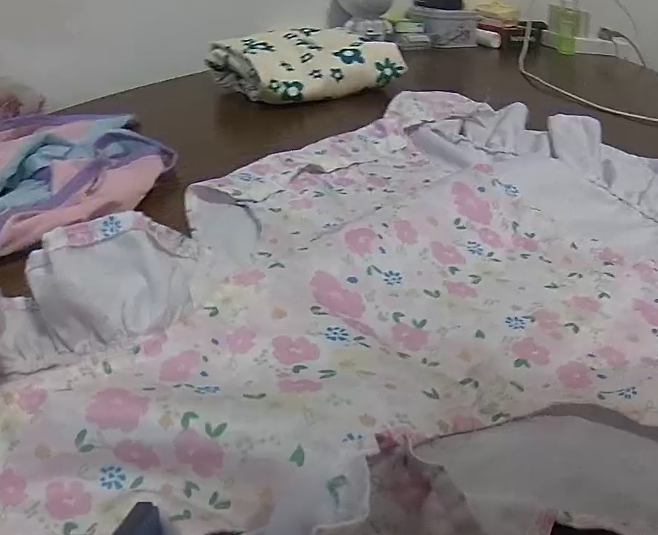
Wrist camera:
Which one's nearer, point <541, 163> or point <546, 282>?
1) point <541, 163> 2) point <546, 282>
2) point <546, 282>
What distance separates point <131, 431> from the camera?
1) 9 cm 2) 18 cm
2) 18 cm
Give me the range from the camera to point <34, 319>.
1) 23 cm 2) 43 cm
1) 23 cm
